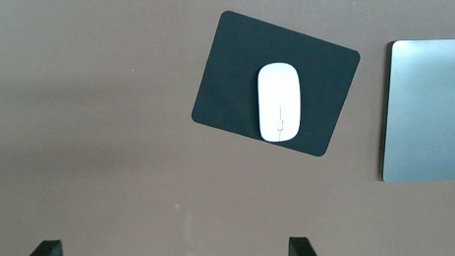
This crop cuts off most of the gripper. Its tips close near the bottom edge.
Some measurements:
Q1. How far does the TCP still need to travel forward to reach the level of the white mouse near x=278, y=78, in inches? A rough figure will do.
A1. around 15in

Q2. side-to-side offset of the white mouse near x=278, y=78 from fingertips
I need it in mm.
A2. right 116mm

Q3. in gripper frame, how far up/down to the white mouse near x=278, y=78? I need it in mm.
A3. up 63mm

